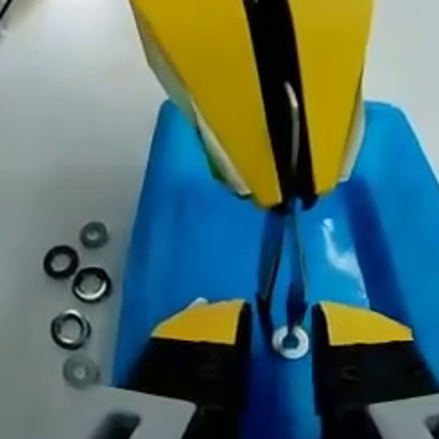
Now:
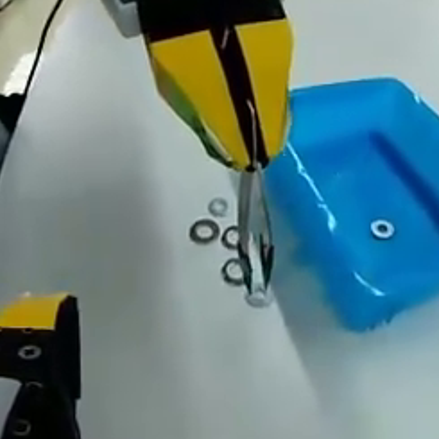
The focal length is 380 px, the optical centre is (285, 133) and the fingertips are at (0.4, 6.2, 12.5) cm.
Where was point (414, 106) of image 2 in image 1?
[411, 151]
